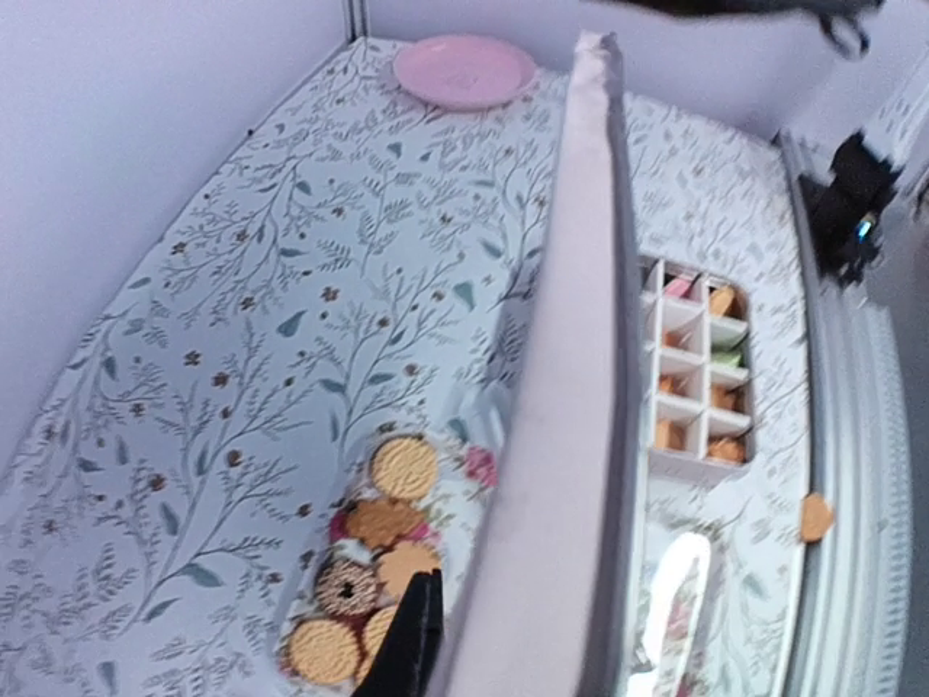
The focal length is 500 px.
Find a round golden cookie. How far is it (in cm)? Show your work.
Location: (404, 468)
Opposite edges: (372, 469), (437, 469)
Apparent size = 437 - 372 = 65 px
True size ≈ 4.8 cm
Depth = focal length × true size / apparent size = 500 × 4.8 / 65 = 36.9 cm
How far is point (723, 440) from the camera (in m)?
0.351
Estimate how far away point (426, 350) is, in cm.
41.9
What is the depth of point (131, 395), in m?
0.383
